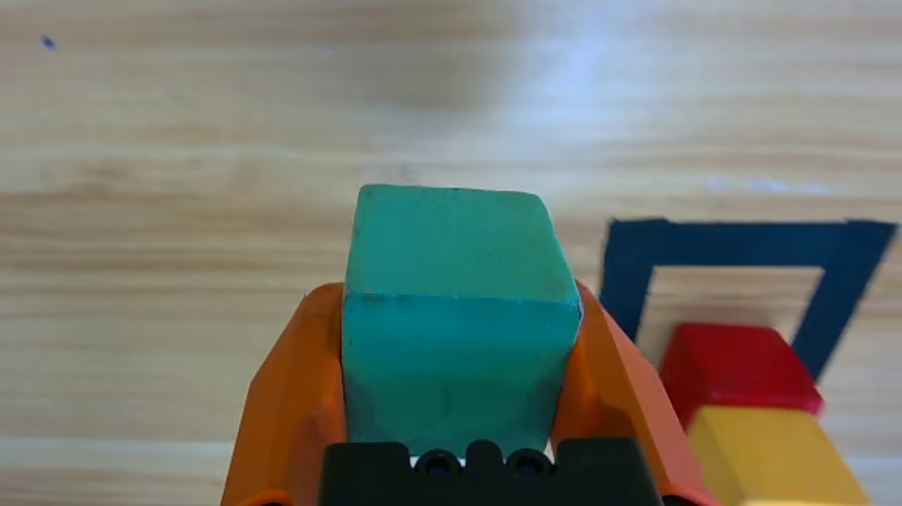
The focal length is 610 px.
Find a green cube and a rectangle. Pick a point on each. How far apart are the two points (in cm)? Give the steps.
Green cube: at (447, 317), depth ≈ 10.6 cm
Rectangle: at (637, 270), depth ≈ 23.3 cm
Gap across the image ≈ 8.2 cm
Depth gap = 23.3 − 10.6 = 12.7 cm
Total distance = √(gap across the image² + depth gap²) = √(8.2² + 12.7²) = 15.1 cm
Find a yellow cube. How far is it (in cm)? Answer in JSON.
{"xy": [778, 477], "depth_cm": 18.9}
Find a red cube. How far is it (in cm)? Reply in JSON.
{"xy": [735, 367], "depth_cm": 22.5}
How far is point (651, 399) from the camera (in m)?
0.098
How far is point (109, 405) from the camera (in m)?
0.291
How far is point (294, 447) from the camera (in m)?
0.092
